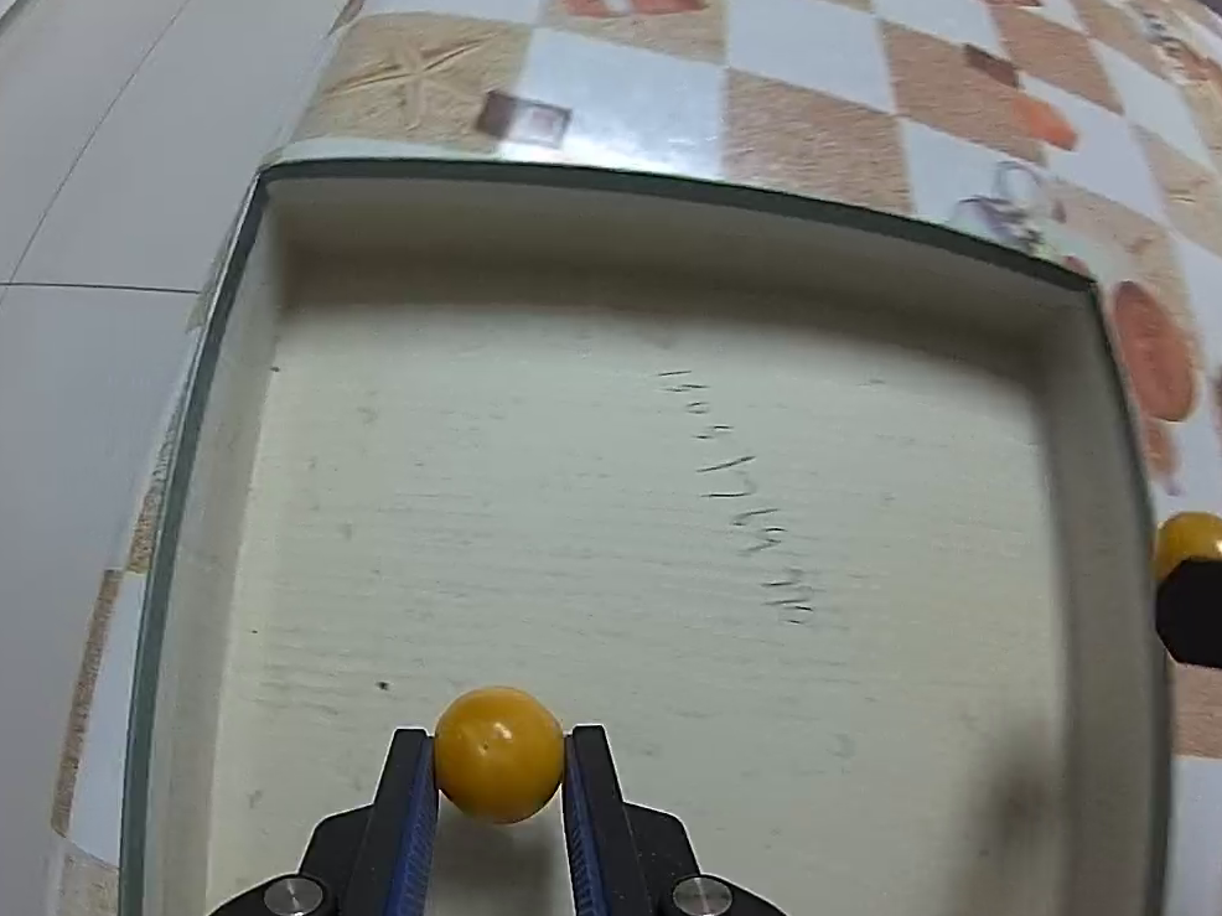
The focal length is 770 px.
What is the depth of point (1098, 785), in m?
0.136
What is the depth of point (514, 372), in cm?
17.1
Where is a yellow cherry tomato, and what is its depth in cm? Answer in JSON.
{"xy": [496, 745], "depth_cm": 11.2}
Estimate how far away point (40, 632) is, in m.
0.750
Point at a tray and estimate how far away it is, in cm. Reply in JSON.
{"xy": [778, 487], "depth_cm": 16.3}
